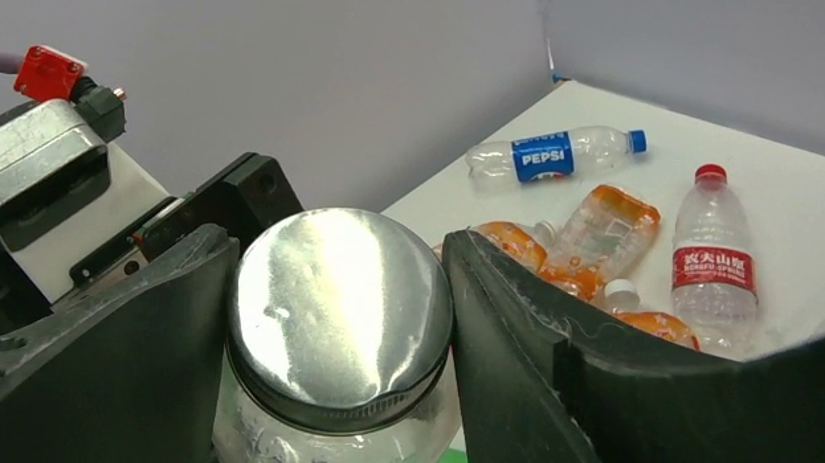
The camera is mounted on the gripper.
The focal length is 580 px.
Discarding the one that sits lower in the picture, which of the silver cap at 340,300 or the red cap at 711,169 is kept?
the red cap

If paper is unrolled rightward across the image from beyond both, which of the red cap at 711,169 or the silver cap at 340,300 vanishes under it first?
the silver cap

Seen from the reverse side of a transparent slide of this photo, which side of the silver cap at 340,300 is the red cap at 711,169 on: left or right?
left

If a sonar at the camera pinged, whose echo would come back last, the silver cap at 340,300 or the red cap at 711,169?
the red cap

